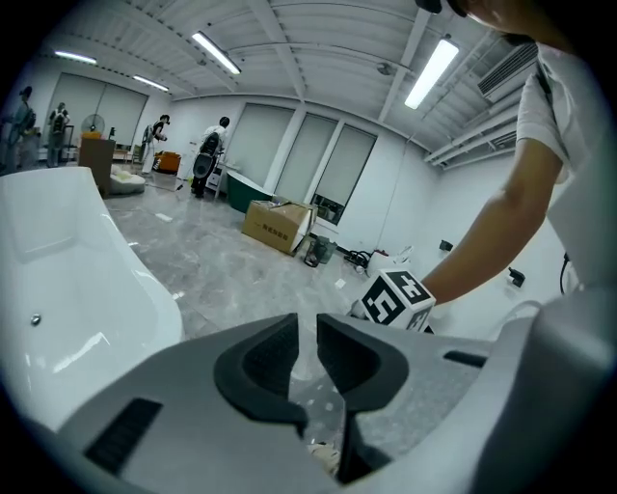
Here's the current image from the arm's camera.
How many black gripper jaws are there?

There are two black gripper jaws.

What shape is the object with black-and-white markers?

A cube.

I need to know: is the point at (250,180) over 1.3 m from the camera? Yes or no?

Yes

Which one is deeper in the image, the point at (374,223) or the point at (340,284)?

The point at (374,223) is farther.

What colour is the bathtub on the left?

The bathtub on the left is white.

